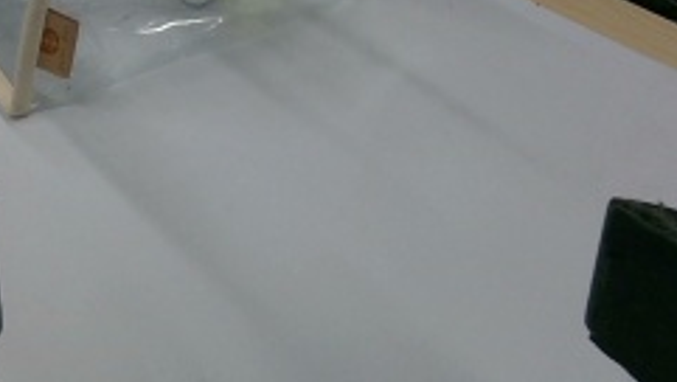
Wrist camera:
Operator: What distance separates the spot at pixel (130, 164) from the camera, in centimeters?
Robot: 28.6 centimeters
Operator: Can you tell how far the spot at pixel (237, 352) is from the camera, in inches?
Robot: 9.2 inches
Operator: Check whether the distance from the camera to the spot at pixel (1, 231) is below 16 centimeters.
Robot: no
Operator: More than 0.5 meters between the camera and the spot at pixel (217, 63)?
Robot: no
